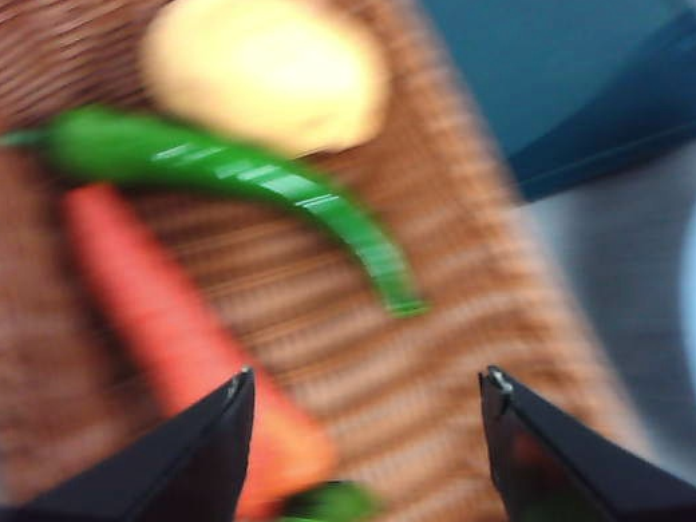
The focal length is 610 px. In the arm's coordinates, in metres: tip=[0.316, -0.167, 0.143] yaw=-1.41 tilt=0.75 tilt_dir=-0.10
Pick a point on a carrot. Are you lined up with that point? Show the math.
Carrot: at (166, 319)
Where the gripper would land if lowered vertically: (310, 431)
Gap right in the image ≈ -0.053 m
Gap up in the image ≈ 0.039 m
Image right, in the arm's axes = (cos(yaw), sin(yaw)) = (cos(-1.41), sin(-1.41)) = (0.160, -0.987)
Image up, in the arm's axes = (-sin(yaw), cos(yaw)) = (0.987, 0.160)
Move = gap right · image right + gap up · image up = -0.053 · (0.160, -0.987) + 0.039 · (0.987, 0.160) = (0.030, 0.059) m
Target = tip + move = (0.316, -0.167) + (0.030, 0.059) = (0.346, -0.108) m
Distance to move = √(0.030² + 0.059²) = 0.066 m
Lined up (within 0.02 m)? 0.066 ≥ 0.02, so no
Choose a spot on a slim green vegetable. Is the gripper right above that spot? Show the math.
Slim green vegetable: at (238, 178)
Where the gripper would land if lowered vertically: (310, 431)
Gap right in the image ≈ -0.031 m
Gap up in the image ≈ 0.101 m
Image right, in the arm's axes = (cos(yaw), sin(yaw)) = (cos(-1.41), sin(-1.41)) = (0.160, -0.987)
Image up, in the arm's axes = (-sin(yaw), cos(yaw)) = (0.987, 0.160)
Move = gap right · image right + gap up · image up = -0.031 · (0.160, -0.987) + 0.101 · (0.987, 0.160) = (0.095, 0.047) m
Target = tip + move = (0.316, -0.167) + (0.095, 0.047) = (0.411, -0.120) m
Distance to move = √(0.095² + 0.047²) = 0.106 m
Lined up (within 0.02 m)? 0.106 ≥ 0.02, so no
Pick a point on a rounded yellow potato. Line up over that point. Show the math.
Rounded yellow potato: at (267, 64)
Where the gripper would land if lowered vertically: (310, 431)
Gap right in the image ≈ -0.024 m
Gap up in the image ≈ 0.133 m
Image right, in the arm's axes = (cos(yaw), sin(yaw)) = (cos(-1.41), sin(-1.41)) = (0.160, -0.987)
Image up, in the arm's axes = (-sin(yaw), cos(yaw)) = (0.987, 0.160)
Move = gap right · image right + gap up · image up = -0.024 · (0.160, -0.987) + 0.133 · (0.987, 0.160) = (0.127, 0.045) m
Target = tip + move = (0.316, -0.167) + (0.127, 0.045) = (0.443, -0.122) m
Distance to move = √(0.127² + 0.045²) = 0.135 m
Lined up before moving (within 0.02 m)? 0.135 ≥ 0.02, so no
